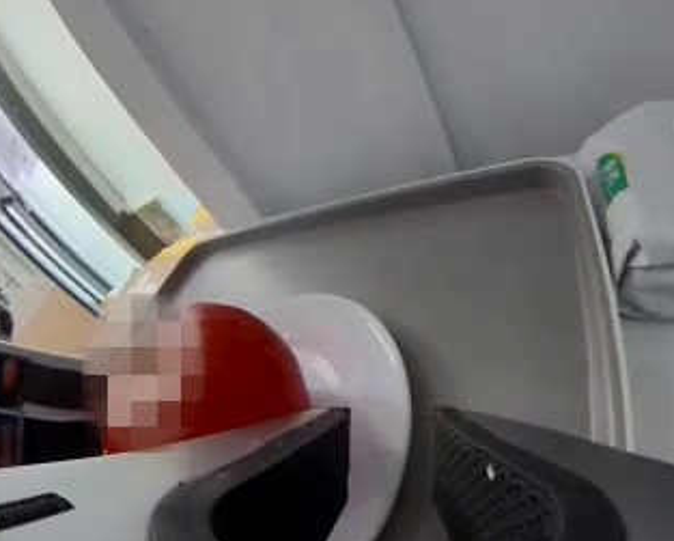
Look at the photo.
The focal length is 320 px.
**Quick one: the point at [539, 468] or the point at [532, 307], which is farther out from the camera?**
the point at [532, 307]

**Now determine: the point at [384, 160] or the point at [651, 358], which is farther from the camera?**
the point at [384, 160]

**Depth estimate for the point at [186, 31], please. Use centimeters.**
30.9 centimetres

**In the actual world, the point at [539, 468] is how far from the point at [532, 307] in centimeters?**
9.1 centimetres

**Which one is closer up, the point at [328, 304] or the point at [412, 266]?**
the point at [328, 304]

